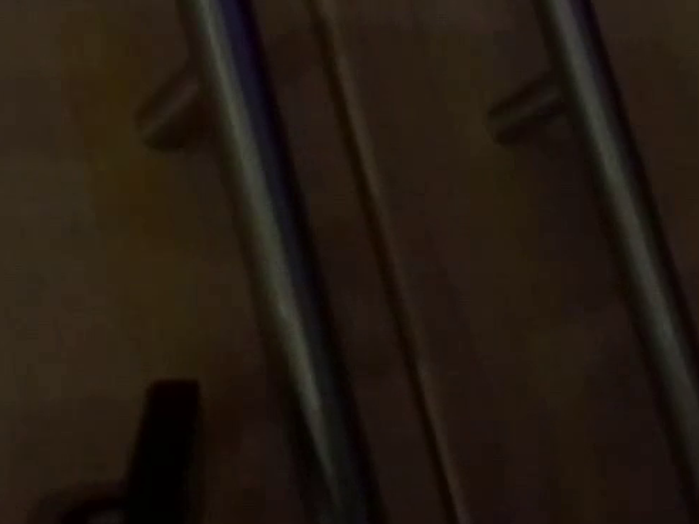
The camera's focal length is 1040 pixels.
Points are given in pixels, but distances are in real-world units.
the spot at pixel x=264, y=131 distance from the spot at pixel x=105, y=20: 4.6 cm.
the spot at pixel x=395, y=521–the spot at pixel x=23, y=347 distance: 7.8 cm.
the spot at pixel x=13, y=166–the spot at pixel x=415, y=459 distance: 9.3 cm.
